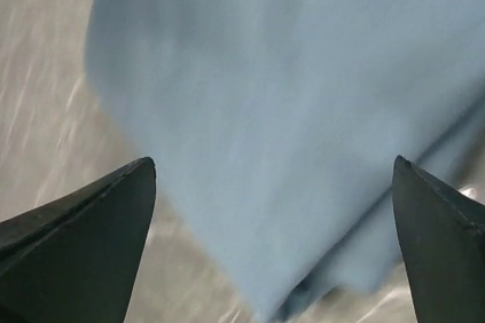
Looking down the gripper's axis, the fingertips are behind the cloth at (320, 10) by 4.9 inches.
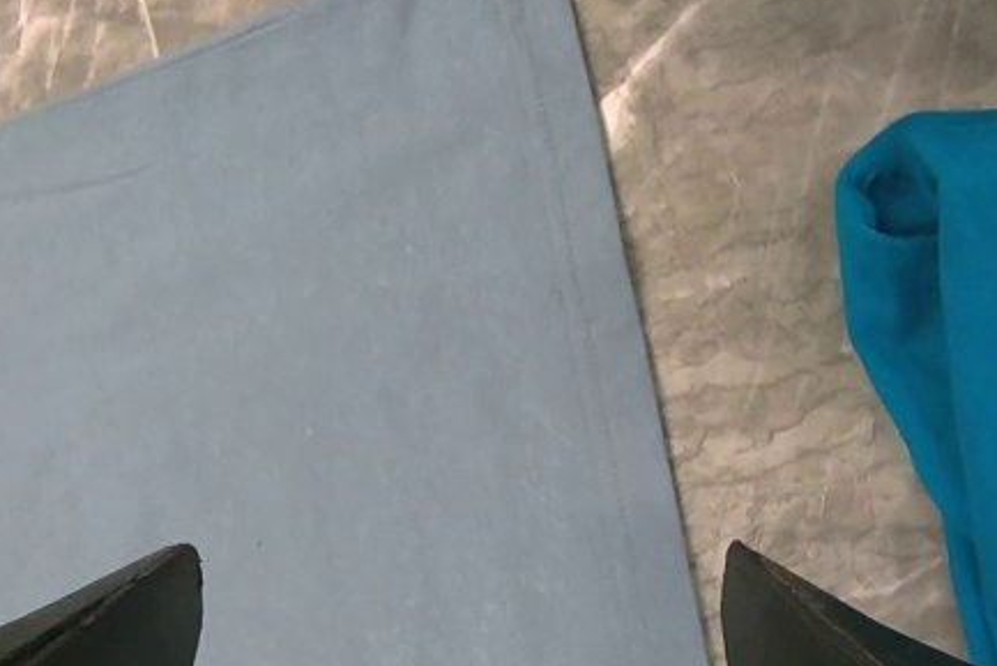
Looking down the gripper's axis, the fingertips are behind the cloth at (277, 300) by 6.3 inches.
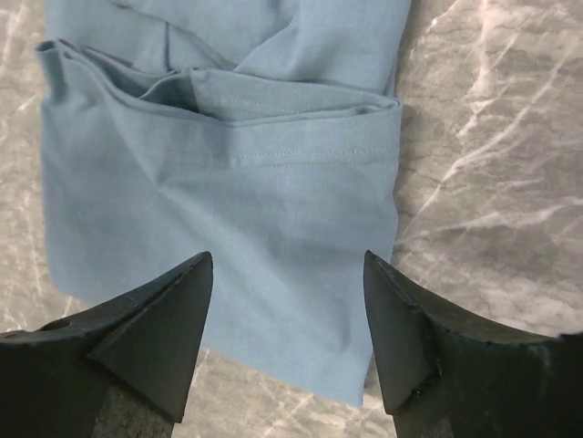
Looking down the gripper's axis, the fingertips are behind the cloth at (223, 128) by 3.2 inches.
